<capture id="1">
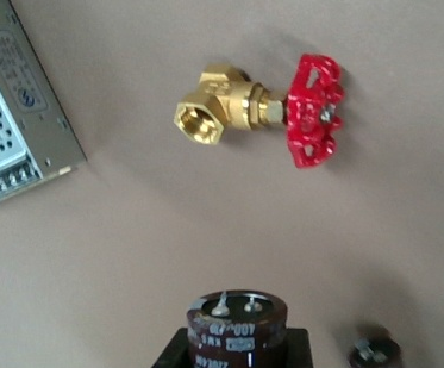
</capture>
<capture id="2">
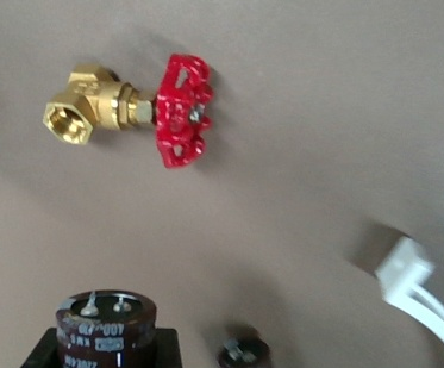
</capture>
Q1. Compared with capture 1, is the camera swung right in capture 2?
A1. yes

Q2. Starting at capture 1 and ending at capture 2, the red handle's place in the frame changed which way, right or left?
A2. left

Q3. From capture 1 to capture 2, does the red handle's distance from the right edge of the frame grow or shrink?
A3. grow

